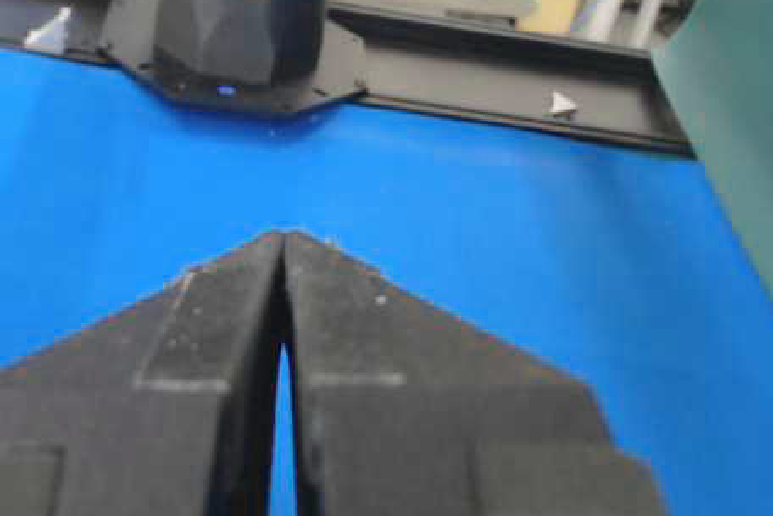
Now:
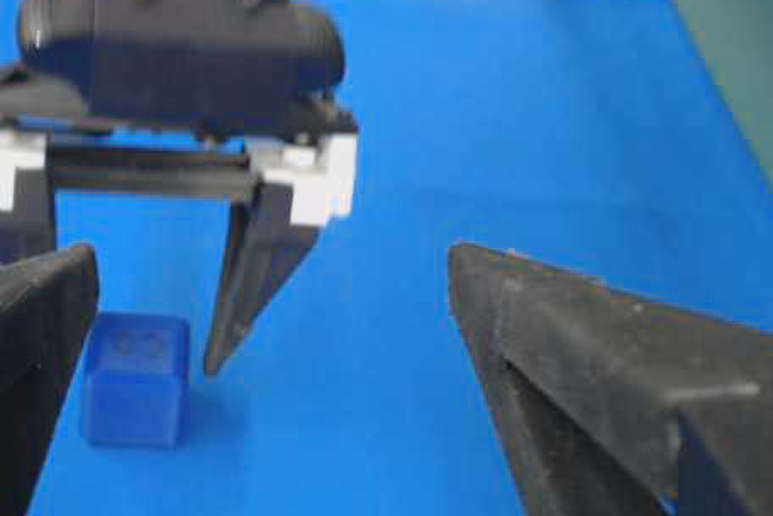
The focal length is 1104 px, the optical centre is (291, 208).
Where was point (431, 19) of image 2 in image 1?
[472, 177]
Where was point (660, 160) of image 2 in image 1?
[692, 320]
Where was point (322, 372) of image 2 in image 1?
hidden
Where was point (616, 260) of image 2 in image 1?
[649, 414]
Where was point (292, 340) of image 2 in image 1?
hidden
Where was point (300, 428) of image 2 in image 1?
out of view
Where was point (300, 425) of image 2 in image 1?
out of view
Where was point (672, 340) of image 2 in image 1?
on the gripper
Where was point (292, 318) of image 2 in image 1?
hidden
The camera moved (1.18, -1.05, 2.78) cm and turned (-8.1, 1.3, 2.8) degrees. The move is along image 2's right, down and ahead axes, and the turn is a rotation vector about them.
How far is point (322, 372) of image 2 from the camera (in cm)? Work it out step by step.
Same point in image 1: hidden, so can't triangulate
Depth by eye: about 48.0 cm
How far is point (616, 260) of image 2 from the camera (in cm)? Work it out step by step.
Same point in image 1: (649, 414)
Lens distortion: small
With the camera's turn undone = (649, 414) rotated by (8.1, -1.3, -2.8) degrees = (622, 238)
Disparity in y = 238 - 260 = -22 px
Pixels from centre = 238 - 208 = 30 px
Depth = (focal length * move down - pixels from centre * move ahead) / disparity = (1104 * (-1.05) - 30 * 2.78) / (-22) = (-1159.2 - 83.4) / (-22) = -1242.6 / (-22) = 56.5 cm
